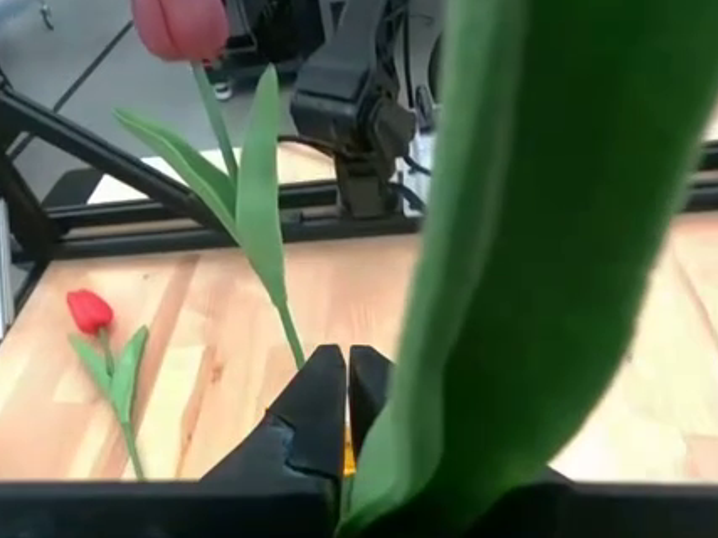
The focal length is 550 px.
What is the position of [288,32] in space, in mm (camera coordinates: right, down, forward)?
(-349, -1152, 2625)

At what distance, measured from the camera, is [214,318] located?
1.572 ft

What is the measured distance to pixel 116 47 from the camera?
3.42 meters

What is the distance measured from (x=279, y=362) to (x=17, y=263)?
33.4 cm

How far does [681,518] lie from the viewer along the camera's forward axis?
0.04 metres

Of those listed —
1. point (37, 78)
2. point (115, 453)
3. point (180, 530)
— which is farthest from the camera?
point (37, 78)

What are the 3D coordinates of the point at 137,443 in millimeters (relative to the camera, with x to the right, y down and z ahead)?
(-171, 134, 399)

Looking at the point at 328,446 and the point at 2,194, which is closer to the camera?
the point at 328,446

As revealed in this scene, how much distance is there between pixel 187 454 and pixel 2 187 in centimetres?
33.6

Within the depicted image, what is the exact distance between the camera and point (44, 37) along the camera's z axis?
3733mm

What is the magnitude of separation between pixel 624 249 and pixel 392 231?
1.550 feet

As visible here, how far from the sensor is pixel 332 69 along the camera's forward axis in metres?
0.43

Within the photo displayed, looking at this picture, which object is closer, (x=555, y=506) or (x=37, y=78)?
(x=555, y=506)

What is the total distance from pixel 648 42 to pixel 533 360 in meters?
0.03

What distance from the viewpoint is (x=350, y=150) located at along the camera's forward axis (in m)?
0.46

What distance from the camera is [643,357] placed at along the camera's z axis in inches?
15.77

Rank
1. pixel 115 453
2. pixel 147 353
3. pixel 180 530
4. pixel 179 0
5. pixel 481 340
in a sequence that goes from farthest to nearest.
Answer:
pixel 147 353
pixel 115 453
pixel 179 0
pixel 481 340
pixel 180 530

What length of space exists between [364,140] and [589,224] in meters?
0.41

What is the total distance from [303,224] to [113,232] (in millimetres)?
222

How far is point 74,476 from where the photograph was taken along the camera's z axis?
384 mm

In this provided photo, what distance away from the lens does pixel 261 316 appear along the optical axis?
474 millimetres

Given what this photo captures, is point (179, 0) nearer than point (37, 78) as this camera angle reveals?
Yes

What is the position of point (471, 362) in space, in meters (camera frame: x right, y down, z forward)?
(0.011, 0.010, 0.057)
